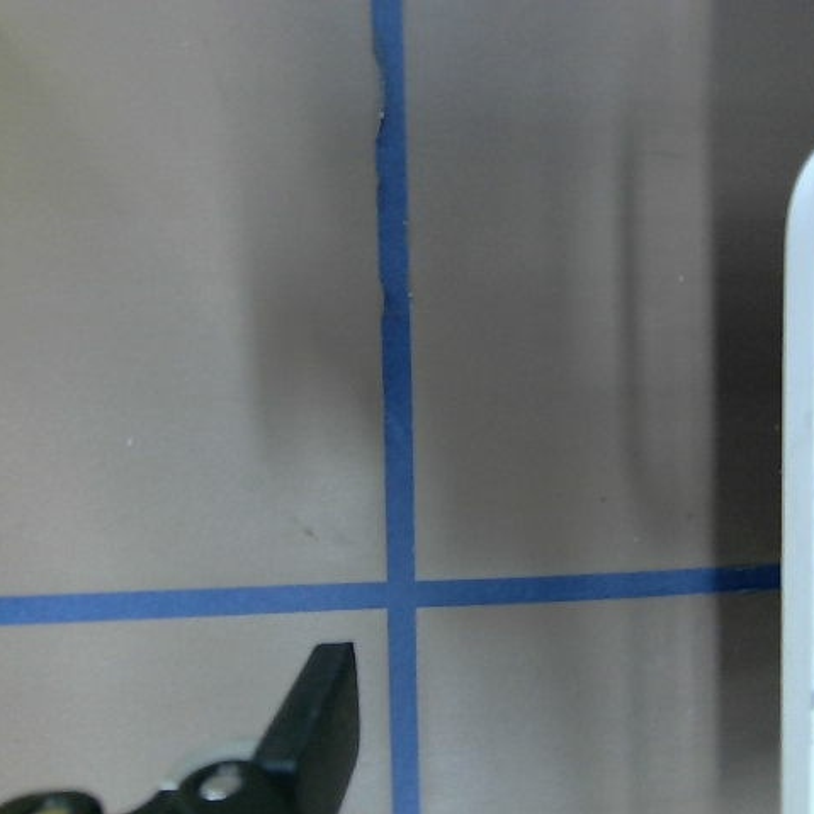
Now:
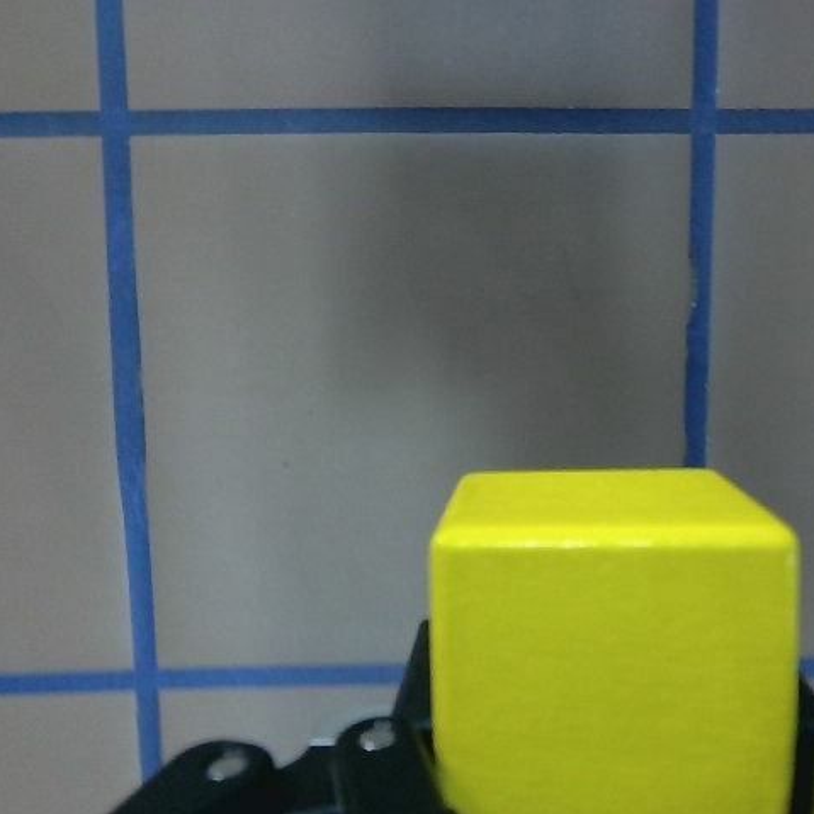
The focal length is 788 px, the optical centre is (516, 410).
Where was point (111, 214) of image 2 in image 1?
out of view
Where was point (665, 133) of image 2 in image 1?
out of view
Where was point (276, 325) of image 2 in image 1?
out of view
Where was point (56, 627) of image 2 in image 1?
out of view
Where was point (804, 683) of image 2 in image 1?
on the gripper
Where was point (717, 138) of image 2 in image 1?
out of view
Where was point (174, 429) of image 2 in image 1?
out of view
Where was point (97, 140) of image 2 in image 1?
out of view
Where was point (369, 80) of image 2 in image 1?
out of view
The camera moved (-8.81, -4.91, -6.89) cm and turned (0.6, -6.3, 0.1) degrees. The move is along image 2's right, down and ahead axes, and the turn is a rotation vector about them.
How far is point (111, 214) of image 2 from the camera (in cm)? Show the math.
Match in image 1: out of view, so can't triangulate
Depth by eye ≈ 31.9 cm
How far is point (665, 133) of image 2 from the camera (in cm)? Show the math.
Match in image 1: out of view, so can't triangulate
Depth by eye ≈ 32.7 cm
